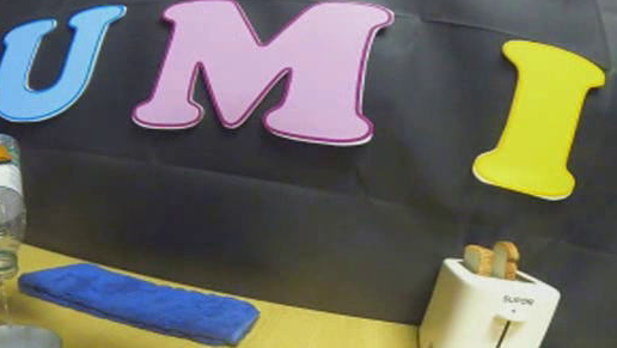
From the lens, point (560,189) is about 49 cm away.
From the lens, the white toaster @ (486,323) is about 32 cm away.
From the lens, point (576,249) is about 48 cm away.
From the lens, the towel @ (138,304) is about 46 cm away.
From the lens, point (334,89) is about 57 cm away.
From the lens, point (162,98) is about 61 cm away.
